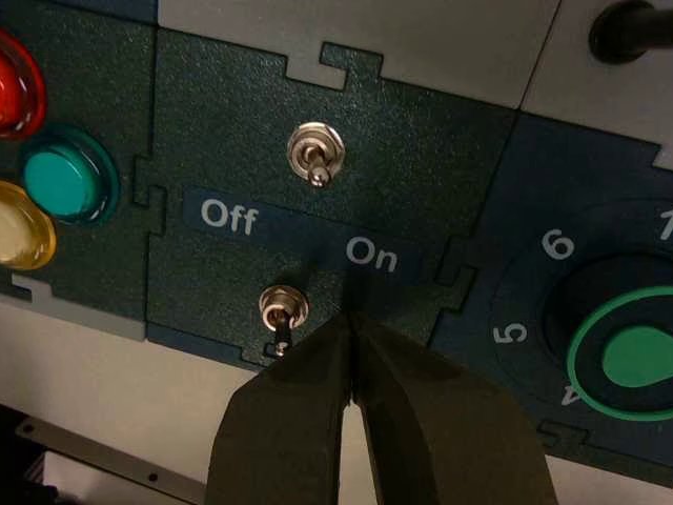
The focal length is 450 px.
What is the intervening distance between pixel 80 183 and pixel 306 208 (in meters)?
0.070

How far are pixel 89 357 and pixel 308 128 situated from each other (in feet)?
0.790

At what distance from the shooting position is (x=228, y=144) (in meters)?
0.133

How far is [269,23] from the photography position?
4.63 inches

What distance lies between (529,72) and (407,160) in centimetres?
3.7

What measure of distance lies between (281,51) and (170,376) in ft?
0.736

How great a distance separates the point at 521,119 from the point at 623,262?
5.0cm

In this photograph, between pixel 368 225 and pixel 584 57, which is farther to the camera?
pixel 368 225

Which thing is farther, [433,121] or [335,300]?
[335,300]

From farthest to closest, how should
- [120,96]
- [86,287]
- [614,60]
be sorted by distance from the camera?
[86,287]
[120,96]
[614,60]

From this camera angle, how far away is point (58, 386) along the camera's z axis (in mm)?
302

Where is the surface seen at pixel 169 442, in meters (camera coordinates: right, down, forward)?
(-0.118, 0.134, 0.310)

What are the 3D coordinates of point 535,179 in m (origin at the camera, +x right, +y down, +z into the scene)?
(0.055, -0.020, 0.125)

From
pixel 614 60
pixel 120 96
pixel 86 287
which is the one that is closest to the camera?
pixel 614 60

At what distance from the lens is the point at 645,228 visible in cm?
12.6

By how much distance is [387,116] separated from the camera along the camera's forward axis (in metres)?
0.123

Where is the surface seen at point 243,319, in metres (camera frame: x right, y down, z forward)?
(-0.033, 0.024, 0.158)

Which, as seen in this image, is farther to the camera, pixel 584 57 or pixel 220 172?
pixel 220 172

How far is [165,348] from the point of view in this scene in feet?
0.876

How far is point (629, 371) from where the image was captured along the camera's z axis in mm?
121

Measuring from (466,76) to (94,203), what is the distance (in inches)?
4.59

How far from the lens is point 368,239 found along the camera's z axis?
0.139 metres

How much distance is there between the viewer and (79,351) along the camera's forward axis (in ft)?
0.927
